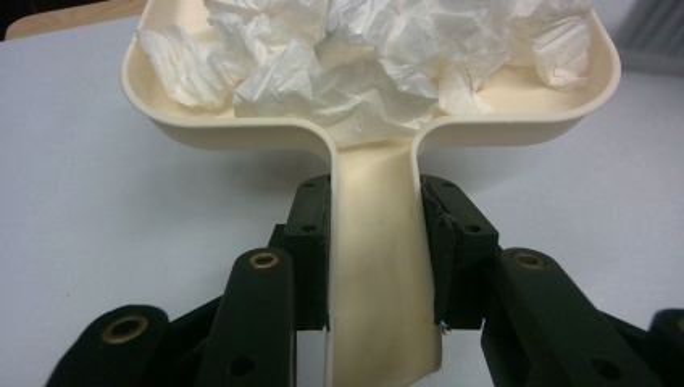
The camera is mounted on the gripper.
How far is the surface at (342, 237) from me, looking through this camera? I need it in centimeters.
9.9 centimeters
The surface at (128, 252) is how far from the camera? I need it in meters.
0.175 meters
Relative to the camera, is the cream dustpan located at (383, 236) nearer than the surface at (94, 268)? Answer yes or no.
yes
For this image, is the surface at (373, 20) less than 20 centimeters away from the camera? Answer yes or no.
yes
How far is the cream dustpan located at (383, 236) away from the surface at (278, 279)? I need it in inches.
1.7 inches
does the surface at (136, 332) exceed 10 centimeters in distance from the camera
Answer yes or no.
no
